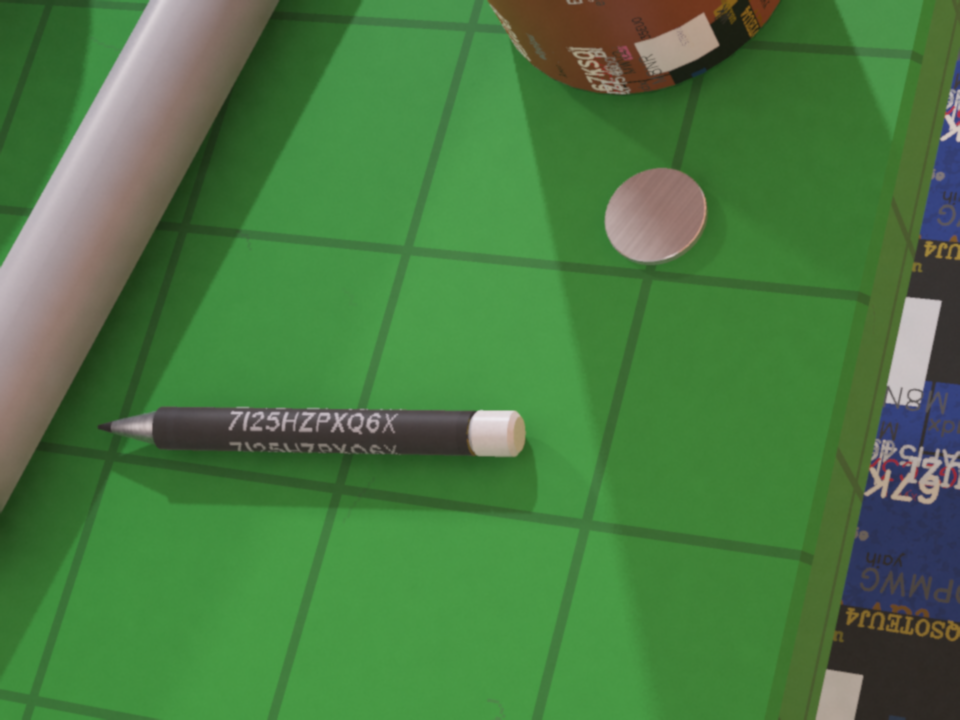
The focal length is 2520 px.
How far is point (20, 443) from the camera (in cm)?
52.1
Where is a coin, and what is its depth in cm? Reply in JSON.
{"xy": [656, 216], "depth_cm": 50.8}
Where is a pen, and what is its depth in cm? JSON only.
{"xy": [327, 430], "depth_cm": 50.5}
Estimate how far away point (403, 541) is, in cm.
49.9
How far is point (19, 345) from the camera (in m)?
0.52
